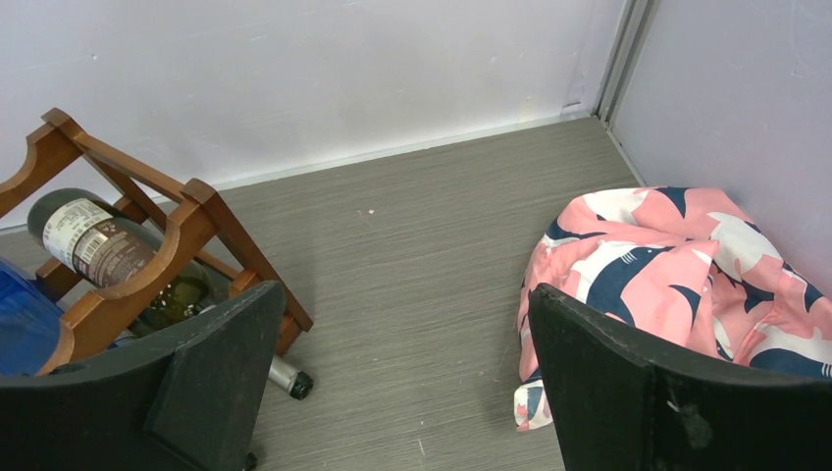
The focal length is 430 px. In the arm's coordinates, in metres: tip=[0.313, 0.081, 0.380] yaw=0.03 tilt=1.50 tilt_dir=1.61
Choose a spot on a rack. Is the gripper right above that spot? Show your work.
Rack: at (201, 211)
Where the gripper would land: (450, 459)
Error right in the picture ≈ -0.173 m
Error up in the picture ≈ 0.137 m
Picture right, in the arm's axes = (cos(yaw), sin(yaw)) = (cos(0.03), sin(0.03)) = (1.000, 0.030)
Picture up, in the arm's axes = (-sin(yaw), cos(yaw)) = (-0.030, 1.000)
Move = error right × picture right + error up × picture up = -0.173 × (1.000, 0.030) + 0.137 × (-0.030, 1.000) = (-0.177, 0.132) m
Goal = tip + move = (0.313, 0.081) + (-0.177, 0.132) = (0.136, 0.213) m
Distance to move = √((-0.177)² + 0.132²) = 0.221 m
Lined up (within 0.02 m)? 0.221 ≥ 0.02, so no
